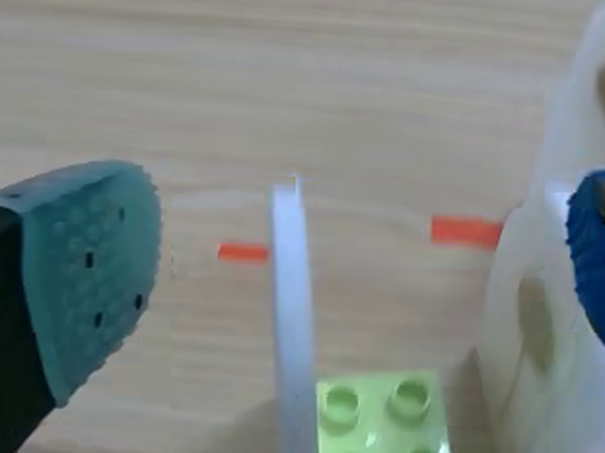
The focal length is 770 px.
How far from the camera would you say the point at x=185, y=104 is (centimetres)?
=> Approximately 26.8 cm.
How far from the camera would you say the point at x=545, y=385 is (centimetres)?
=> Approximately 16.0 cm.
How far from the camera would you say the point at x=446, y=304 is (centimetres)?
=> Approximately 21.5 cm.
